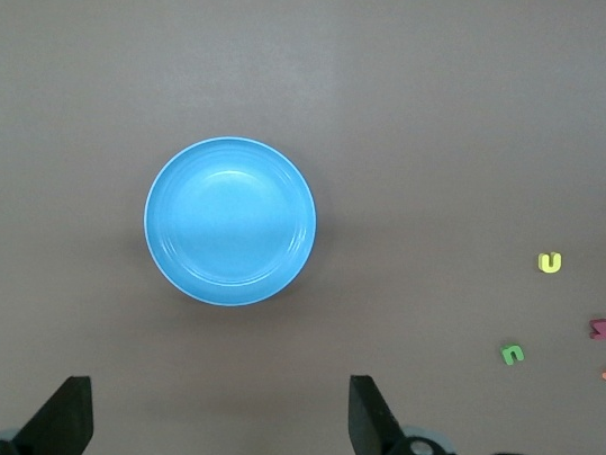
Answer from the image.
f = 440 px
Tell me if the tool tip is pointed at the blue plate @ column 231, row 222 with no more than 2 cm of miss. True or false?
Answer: False.
